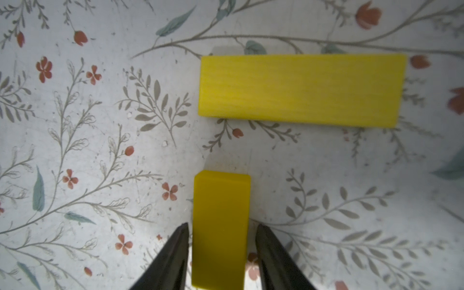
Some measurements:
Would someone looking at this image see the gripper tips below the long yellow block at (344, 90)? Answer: Yes.
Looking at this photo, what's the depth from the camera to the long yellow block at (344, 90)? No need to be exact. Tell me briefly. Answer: 0.07 m.
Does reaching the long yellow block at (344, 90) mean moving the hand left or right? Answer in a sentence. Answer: For the long yellow block at (344, 90), it's right.
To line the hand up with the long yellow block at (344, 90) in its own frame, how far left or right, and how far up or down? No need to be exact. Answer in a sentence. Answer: Shift 0.05 m right and 0.08 m up.
